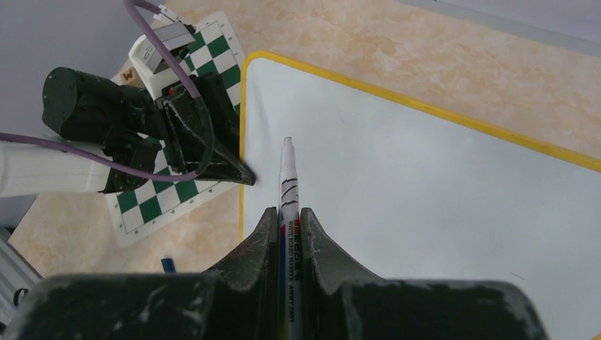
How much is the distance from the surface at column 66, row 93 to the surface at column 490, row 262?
I'd say 17.0 in.

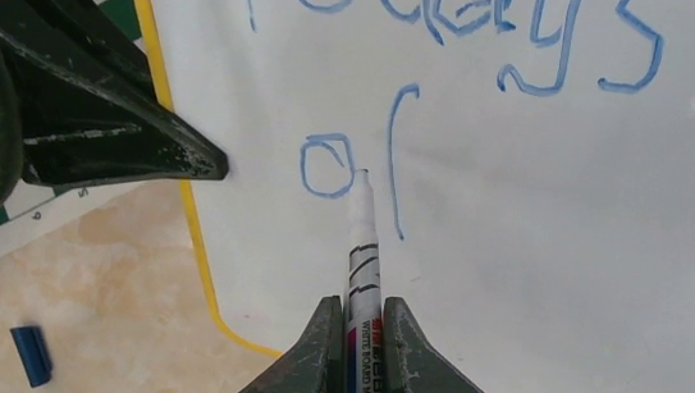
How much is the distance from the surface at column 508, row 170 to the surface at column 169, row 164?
I'd say 5.4 in.

